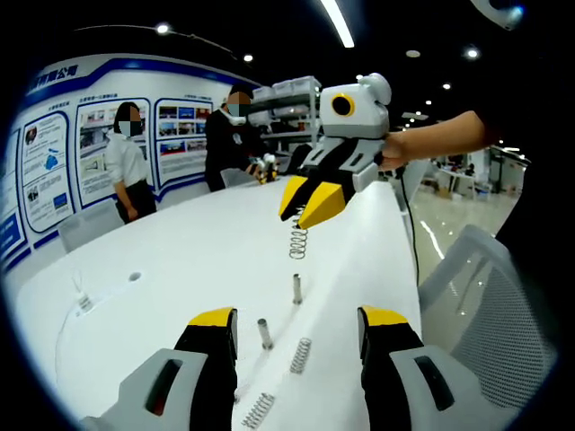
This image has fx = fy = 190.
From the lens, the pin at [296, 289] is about 0.296m away.
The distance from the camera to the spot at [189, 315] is 0.264m.
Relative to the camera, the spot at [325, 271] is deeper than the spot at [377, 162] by 0.209m.
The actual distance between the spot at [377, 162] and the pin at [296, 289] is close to 0.224m.
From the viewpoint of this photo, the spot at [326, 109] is 0.192m away.
